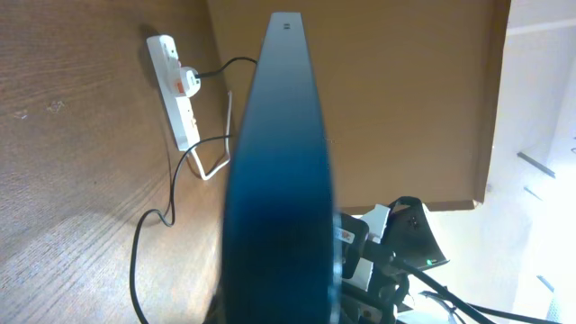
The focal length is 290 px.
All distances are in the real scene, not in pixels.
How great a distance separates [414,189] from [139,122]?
84.6 cm

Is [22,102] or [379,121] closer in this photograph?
[22,102]

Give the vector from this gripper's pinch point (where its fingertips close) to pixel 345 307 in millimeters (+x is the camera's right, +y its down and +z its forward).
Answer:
(45, 78, 130)

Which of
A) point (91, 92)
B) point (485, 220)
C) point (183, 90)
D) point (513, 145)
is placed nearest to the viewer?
point (91, 92)

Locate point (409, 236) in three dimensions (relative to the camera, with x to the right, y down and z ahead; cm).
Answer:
(10.8, 6.6, 26.3)

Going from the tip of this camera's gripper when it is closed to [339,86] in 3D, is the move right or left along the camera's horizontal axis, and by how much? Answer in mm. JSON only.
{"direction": "right", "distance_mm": 149}

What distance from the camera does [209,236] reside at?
644 millimetres

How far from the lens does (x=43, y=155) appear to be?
0.281 metres

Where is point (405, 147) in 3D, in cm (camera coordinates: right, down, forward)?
(36.4, -4.9, 91.2)

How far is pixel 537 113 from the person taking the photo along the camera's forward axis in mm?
2209

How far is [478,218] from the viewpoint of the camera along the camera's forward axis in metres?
2.604

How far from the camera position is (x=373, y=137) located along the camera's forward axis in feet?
2.965

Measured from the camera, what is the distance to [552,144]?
2.298 metres

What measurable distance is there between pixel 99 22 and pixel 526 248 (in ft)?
11.538

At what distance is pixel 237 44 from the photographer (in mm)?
843

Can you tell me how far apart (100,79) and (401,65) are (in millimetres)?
736

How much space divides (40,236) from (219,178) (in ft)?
1.576

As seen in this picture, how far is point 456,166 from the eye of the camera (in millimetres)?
925

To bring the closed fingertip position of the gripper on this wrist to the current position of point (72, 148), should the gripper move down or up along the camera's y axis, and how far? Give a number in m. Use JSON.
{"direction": "up", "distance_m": 0.050}

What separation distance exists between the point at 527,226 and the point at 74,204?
334.7 cm

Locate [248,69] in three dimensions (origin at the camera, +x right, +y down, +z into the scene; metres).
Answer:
(-0.121, -0.280, 0.881)

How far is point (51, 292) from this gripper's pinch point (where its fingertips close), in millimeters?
300

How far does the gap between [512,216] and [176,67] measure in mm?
3079

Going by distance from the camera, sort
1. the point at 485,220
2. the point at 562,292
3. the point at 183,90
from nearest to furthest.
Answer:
the point at 183,90, the point at 485,220, the point at 562,292

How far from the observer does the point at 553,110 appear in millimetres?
2193

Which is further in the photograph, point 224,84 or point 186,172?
point 224,84
